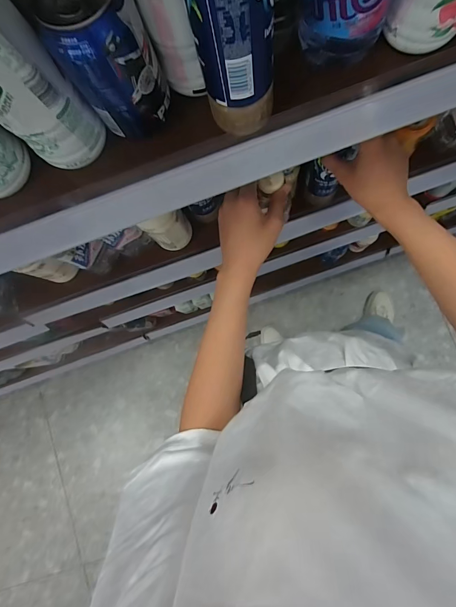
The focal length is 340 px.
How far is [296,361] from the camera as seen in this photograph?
1.340 feet

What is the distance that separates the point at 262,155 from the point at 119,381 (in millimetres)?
1382

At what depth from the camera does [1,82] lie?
0.687ft

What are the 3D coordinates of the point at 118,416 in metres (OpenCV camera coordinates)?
(-0.483, 0.498, 1.520)

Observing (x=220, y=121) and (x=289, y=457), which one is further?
(x=220, y=121)

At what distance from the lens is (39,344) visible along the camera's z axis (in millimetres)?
1081

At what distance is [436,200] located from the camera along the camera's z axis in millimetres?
852

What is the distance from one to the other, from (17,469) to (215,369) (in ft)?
5.306

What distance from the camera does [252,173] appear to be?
327mm

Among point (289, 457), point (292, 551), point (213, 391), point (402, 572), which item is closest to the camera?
point (402, 572)

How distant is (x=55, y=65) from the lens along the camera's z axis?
0.767 feet

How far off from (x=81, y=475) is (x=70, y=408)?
0.294 metres

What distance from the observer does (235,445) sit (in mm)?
284

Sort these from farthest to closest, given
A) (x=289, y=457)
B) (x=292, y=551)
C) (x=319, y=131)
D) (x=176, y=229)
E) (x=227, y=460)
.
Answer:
1. (x=176, y=229)
2. (x=319, y=131)
3. (x=227, y=460)
4. (x=289, y=457)
5. (x=292, y=551)

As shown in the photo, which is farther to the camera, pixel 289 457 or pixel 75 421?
pixel 75 421

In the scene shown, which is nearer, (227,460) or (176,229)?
(227,460)

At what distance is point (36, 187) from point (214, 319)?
0.222m

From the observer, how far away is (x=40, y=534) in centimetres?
151.0

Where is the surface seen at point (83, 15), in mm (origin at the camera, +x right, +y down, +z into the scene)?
(-86, -171, 197)

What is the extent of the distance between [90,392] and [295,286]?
1.011 meters

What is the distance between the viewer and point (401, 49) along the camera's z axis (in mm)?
279

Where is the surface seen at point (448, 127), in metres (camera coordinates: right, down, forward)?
(0.357, -0.285, 0.534)

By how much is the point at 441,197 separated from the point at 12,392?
179.7 centimetres
